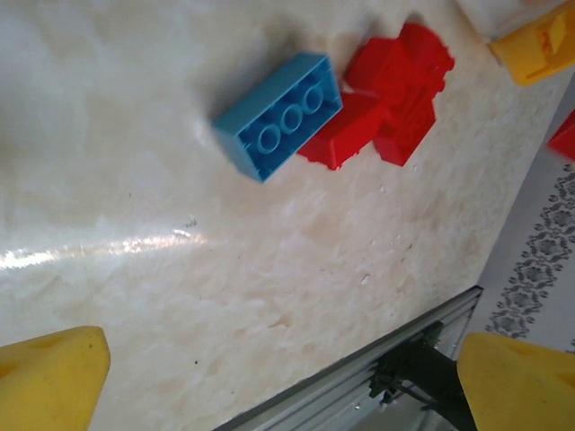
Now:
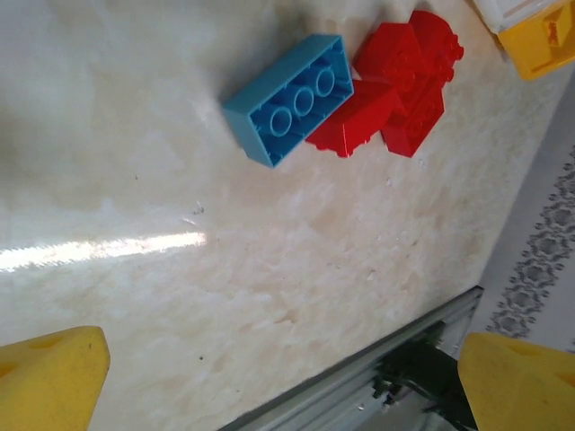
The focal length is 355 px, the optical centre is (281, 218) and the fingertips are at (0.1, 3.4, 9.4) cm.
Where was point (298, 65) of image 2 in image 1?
[286, 84]
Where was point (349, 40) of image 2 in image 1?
[340, 54]
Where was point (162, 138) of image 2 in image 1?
[154, 157]
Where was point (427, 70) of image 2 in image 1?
[417, 82]
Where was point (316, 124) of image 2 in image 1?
[305, 139]
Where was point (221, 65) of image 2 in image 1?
[211, 86]
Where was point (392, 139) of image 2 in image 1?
[383, 149]
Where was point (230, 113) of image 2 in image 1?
[220, 132]
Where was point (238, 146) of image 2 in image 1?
[229, 162]
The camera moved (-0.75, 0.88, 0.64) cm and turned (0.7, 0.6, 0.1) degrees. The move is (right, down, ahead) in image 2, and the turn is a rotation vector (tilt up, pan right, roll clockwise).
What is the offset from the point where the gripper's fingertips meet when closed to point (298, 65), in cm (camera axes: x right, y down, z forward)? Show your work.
In image 1: (286, 84)
Lens distortion: small
With the camera's turn undone = (286, 84) rotated by (-0.7, -0.6, -0.1) degrees = (282, 89)
Parallax in y = 89 - 65 = 24 px
Pixels from centre = 89 - 218 = -129 px
Depth = (focal length · move down - pixels from centre · move ahead) / parallax = (355 · 0.88 - (-129) · 0.64) / 24 = (312.4 - (-82.56)) / 24 = 394.96 / 24 = 16.5 cm
Right of the camera = (x - centre x) · depth / focal length = (298 - 281) · 16.5 / 355 = 0.8 cm
Down from the camera = (y - centre y) · depth / focal length = (65 - 218) · 16.5 / 355 = -7.1 cm
From the fingertips = (right, down, depth) - fingertips = (0.8, -7.1, 16.5) - (0.1, 3.4, 9.4) = (0.7, -10.5, 7.1) cm
Between the fingers? no
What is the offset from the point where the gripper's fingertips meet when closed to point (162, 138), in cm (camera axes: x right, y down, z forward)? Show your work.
In image 1: (154, 157)
Lens distortion: small
With the camera's turn undone = (154, 157) rotated by (-0.7, -0.6, -0.1) degrees = (150, 161)
Parallax in y = 161 - 138 = 23 px
Pixels from centre = 161 - 218 = -57 px
Depth = (focal length · move down - pixels from centre · move ahead) / parallax = (355 · 0.88 - (-57) · 0.64) / 23 = (312.4 - (-36.48)) / 23 = 348.88 / 23 = 15.2 cm
Right of the camera = (x - centre x) · depth / focal length = (162 - 281) · 15.2 / 355 = -5.1 cm
Down from the camera = (y - centre y) · depth / focal length = (138 - 218) · 15.2 / 355 = -3.4 cm
From the fingertips = (right, down, depth) - fingertips = (-5.1, -3.4, 15.2) - (0.1, 3.4, 9.4) = (-5.2, -6.8, 5.8) cm
Between the fingers? no
